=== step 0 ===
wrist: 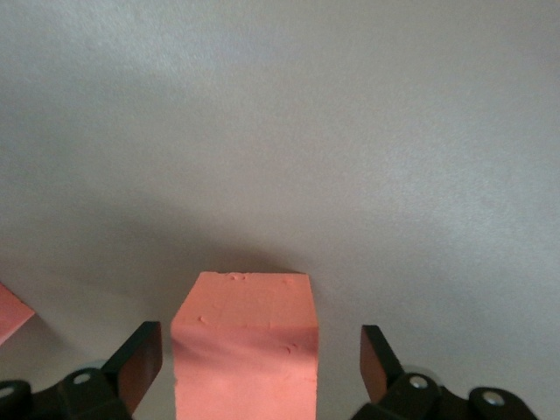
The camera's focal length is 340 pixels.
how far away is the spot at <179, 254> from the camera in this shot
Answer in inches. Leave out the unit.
7.6

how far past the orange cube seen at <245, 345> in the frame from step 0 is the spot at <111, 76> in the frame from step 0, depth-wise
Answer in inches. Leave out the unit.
1.3

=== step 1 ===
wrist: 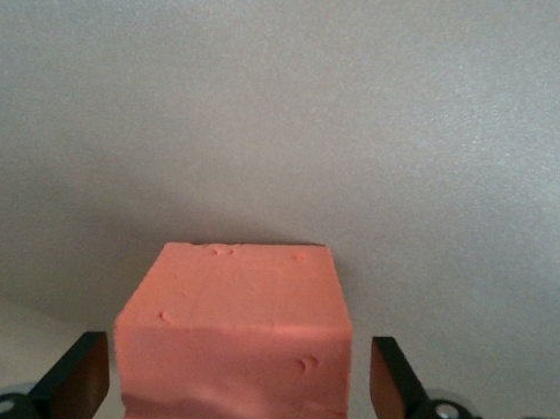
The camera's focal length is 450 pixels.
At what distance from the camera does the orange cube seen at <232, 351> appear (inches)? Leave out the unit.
4.6

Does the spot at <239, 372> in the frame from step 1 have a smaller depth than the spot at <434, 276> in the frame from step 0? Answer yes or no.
yes

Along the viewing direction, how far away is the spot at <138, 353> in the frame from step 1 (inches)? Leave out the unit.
4.6

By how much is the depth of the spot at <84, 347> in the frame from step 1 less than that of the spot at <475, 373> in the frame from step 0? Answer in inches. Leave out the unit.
3.1

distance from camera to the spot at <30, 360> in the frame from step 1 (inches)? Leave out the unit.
7.2

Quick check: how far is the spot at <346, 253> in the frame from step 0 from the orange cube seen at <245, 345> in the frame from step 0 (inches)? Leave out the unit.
3.3

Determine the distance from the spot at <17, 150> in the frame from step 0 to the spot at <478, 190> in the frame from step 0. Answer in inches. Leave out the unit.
10.0

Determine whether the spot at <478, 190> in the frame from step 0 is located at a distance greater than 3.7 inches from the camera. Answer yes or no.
yes

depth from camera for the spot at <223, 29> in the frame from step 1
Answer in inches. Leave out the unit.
5.9

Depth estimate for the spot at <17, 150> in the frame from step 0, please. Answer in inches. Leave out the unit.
7.1

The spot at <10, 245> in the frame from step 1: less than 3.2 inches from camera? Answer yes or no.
no

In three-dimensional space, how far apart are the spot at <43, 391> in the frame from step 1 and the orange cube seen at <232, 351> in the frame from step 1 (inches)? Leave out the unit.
2.0

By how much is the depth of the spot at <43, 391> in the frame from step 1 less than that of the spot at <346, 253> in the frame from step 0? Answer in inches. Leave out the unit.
3.2

